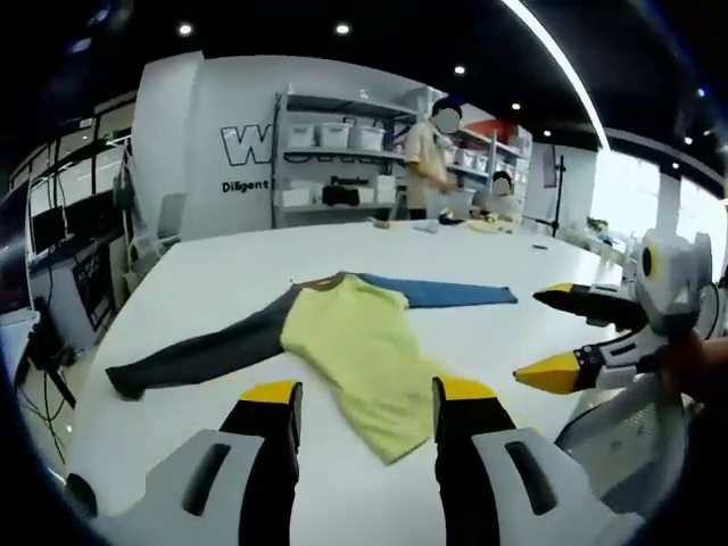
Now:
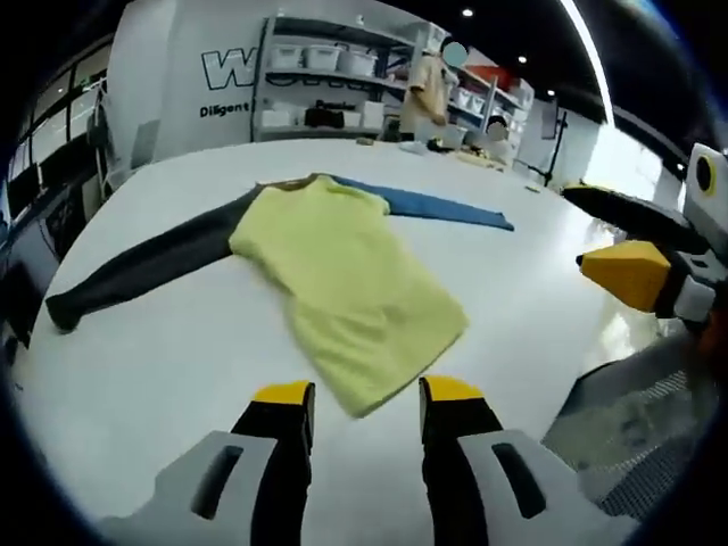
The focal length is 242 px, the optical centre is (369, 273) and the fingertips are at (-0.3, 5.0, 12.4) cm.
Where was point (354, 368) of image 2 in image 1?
[385, 434]
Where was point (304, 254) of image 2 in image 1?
[344, 353]
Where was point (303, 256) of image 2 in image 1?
[344, 355]
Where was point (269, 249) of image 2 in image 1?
[314, 347]
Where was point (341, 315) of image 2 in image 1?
[376, 401]
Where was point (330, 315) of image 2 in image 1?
[368, 402]
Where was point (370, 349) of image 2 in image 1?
[396, 422]
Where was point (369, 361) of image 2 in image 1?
[396, 429]
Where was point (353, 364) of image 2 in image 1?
[384, 432]
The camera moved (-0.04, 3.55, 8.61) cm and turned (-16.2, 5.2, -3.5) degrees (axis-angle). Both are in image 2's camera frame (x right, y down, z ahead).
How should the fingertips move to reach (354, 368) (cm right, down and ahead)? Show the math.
In image 1: (385, 434)
Lens distortion: too large to triangulate
Estimated depth ≈ 16.9 cm
Right of the camera ≈ -1.1 cm
Down from the camera ≈ 7.1 cm
Offset = (right, down, depth) - fingertips = (-1.1, 7.1, 16.9) - (-0.3, 5.0, 12.4) = (-0.8, 2.1, 4.5) cm
If I closed now, would that point be between the fingertips? no
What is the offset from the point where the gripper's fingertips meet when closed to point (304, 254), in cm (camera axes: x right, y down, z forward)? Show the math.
In image 1: (344, 353)
Lens distortion: too large to triangulate
Estimated depth ≈ 25.1 cm
Right of the camera ≈ -7.0 cm
Down from the camera ≈ -2.0 cm
Offset = (right, down, depth) - fingertips = (-7.0, -2.0, 25.1) - (-0.3, 5.0, 12.4) = (-6.7, -7.0, 12.7) cm
If I closed now, would that point be between the fingertips? no
